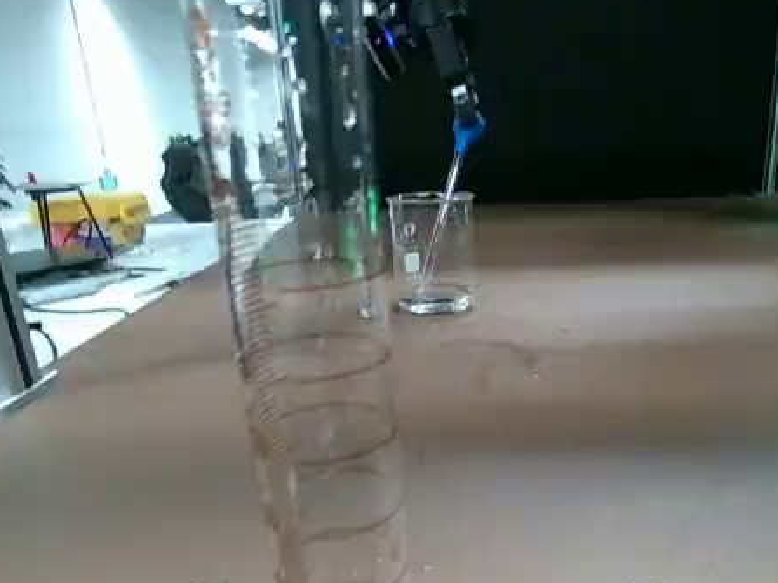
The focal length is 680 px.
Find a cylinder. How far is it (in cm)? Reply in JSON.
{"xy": [272, 18], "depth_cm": 10.9}
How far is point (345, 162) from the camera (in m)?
0.122
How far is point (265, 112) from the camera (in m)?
0.114
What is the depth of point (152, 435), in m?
0.466
